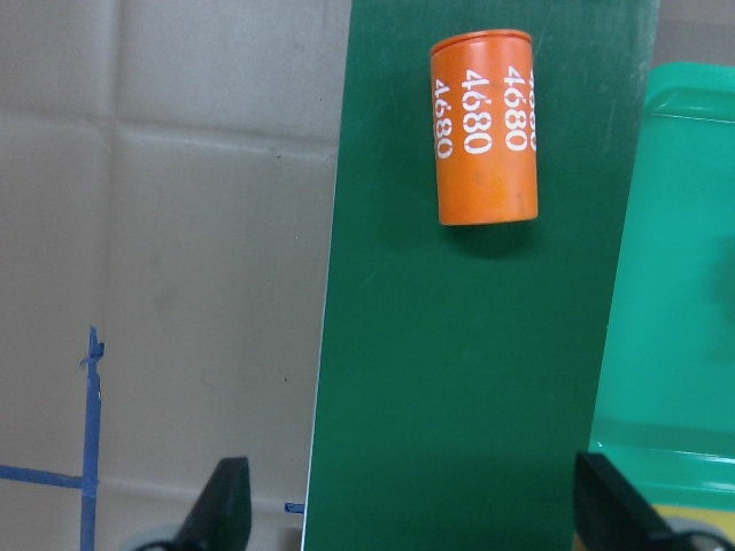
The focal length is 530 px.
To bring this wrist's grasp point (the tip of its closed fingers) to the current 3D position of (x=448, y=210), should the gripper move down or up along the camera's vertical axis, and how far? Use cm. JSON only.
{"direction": "up", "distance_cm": 8.9}

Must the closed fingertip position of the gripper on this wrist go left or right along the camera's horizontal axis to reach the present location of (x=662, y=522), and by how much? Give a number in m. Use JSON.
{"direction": "right", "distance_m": 0.050}

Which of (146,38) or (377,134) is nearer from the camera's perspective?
(377,134)

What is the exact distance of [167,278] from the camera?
1.152ft

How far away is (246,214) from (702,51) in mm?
302

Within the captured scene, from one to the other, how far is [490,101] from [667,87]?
13.8 cm

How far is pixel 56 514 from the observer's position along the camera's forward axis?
0.373m

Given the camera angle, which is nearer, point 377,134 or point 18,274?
point 377,134

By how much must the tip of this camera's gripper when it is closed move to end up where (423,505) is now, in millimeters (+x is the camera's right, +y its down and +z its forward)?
(16, 67, 129)

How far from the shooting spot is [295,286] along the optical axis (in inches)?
13.73

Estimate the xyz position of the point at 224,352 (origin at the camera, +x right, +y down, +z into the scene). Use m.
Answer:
(-0.100, 0.054, 0.356)

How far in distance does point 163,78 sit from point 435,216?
201 millimetres

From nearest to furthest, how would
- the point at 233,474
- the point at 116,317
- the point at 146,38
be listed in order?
1. the point at 233,474
2. the point at 146,38
3. the point at 116,317

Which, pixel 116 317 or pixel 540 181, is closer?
pixel 540 181

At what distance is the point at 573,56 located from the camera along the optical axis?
0.258 metres

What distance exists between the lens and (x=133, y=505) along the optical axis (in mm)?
371

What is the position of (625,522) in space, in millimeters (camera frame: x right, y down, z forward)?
(55, 55, 116)

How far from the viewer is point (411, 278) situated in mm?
273

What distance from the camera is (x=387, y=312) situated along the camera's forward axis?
275mm

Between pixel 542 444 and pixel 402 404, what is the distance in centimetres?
7.8

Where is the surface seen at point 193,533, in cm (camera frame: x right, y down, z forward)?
(-3.7, 5.4, 10.9)

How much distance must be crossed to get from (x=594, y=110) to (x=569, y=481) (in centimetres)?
19.4

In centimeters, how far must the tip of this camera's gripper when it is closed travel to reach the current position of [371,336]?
12.1

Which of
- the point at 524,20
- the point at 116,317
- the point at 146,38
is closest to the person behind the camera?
the point at 524,20

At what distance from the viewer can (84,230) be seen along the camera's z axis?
1.144ft

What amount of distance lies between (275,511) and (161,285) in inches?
6.85

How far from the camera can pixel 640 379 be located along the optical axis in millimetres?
348
